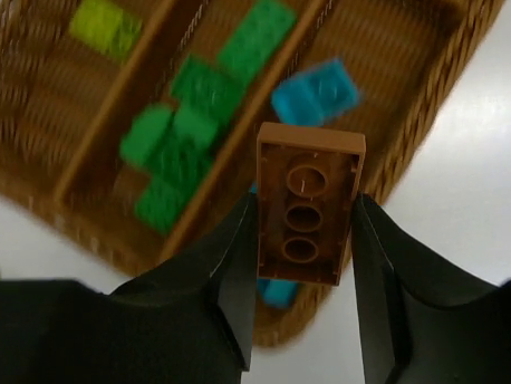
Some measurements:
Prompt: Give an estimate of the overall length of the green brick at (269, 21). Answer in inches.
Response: Looks like 2.6 inches.

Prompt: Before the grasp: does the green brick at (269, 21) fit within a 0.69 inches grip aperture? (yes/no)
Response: No.

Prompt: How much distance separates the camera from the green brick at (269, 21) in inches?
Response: I'd say 12.9 inches.

